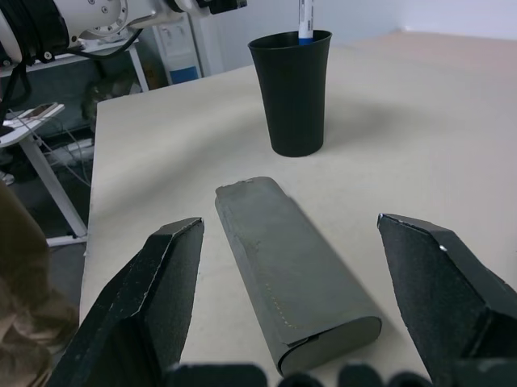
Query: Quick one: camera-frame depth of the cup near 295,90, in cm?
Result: 28.9 cm
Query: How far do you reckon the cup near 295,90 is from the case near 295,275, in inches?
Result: 7.2 in
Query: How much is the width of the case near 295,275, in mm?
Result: 55 mm
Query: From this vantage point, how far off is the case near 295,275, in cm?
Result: 17.0 cm
